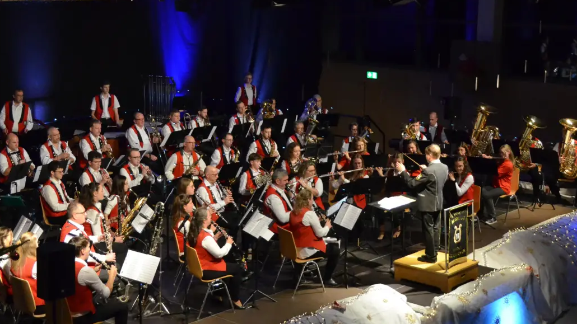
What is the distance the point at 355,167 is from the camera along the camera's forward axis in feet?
36.9

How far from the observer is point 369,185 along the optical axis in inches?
389

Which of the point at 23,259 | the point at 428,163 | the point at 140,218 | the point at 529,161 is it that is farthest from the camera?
the point at 529,161

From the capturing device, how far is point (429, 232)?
9.84 meters

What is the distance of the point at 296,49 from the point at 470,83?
4.43 m

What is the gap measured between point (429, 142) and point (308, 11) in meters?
7.63

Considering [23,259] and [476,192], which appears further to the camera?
[476,192]

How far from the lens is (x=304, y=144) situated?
13.4m

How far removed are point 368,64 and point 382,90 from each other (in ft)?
2.63

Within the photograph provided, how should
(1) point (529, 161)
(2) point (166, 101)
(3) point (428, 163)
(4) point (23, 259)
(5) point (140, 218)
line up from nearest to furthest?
1. (4) point (23, 259)
2. (5) point (140, 218)
3. (3) point (428, 163)
4. (1) point (529, 161)
5. (2) point (166, 101)

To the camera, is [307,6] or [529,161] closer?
[529,161]

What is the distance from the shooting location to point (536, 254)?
955 cm

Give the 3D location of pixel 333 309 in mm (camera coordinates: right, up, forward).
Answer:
(368, -1216, 7429)

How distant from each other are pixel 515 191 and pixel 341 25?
8.04 metres

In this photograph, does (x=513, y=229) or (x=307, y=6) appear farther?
(x=307, y=6)

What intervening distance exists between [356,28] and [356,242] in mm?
8704

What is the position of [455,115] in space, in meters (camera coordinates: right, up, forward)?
(2.99, 0.83, 16.34)

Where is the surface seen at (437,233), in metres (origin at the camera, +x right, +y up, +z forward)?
(1.67, -0.80, 10.14)

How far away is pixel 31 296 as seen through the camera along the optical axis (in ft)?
23.7

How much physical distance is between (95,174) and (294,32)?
31.7 feet

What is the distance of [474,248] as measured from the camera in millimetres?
10308

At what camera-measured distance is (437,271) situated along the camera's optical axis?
956cm

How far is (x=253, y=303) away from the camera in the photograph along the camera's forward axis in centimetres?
919
